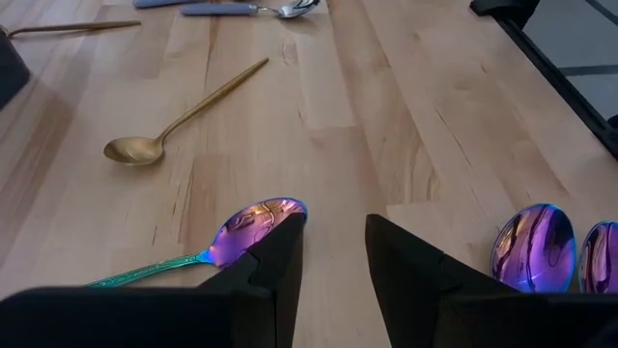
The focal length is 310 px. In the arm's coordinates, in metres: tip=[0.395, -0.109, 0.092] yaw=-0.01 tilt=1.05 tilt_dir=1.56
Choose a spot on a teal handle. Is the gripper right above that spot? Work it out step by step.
Teal handle: pixel (159, 267)
Going straight down, the gripper lands at: (327, 312)
Gap right in the picture ≈ -0.102 m
Gap up in the picture ≈ 0.024 m
Picture right, in the arm's axes = (cos(yaw), sin(yaw)) = (cos(-0.01), sin(-0.01)) = (1.000, -0.010)
Picture up, in the arm's axes = (-sin(yaw), cos(yaw)) = (0.010, 1.000)
Move = gap right * picture right + gap up * picture up = -0.102 * (1.000, -0.010) + 0.024 * (0.010, 1.000) = (-0.102, 0.025) m
Target = tip + move = (0.395, -0.109) + (-0.102, 0.025) = (0.293, -0.084) m
Length of the move = sqrt((-0.102)^2 + 0.025^2) = 0.105 m
Lined up (within 0.02 m)? 0.105 >= 0.02, so no
